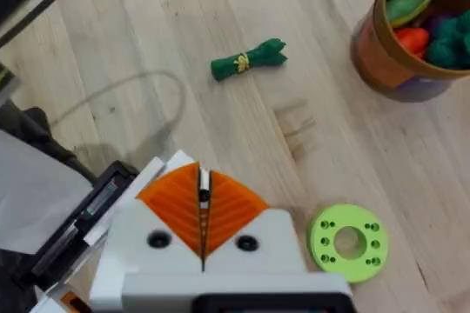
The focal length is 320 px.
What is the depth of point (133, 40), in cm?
44.5
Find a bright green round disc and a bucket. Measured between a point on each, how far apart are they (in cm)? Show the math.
Bright green round disc: pixel (339, 216), depth: about 37.5 cm
Bucket: pixel (409, 79), depth: about 35.7 cm
Offset in the image plane: about 17.3 cm
Depth offset = 37.5 - 35.7 = 1.8 cm
Total distance = sqrt(offset in the image plane^2 + depth offset^2) = sqrt(17.3^2 + 1.8^2) = 17.4 cm
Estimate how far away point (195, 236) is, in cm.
12.0
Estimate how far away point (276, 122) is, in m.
0.417
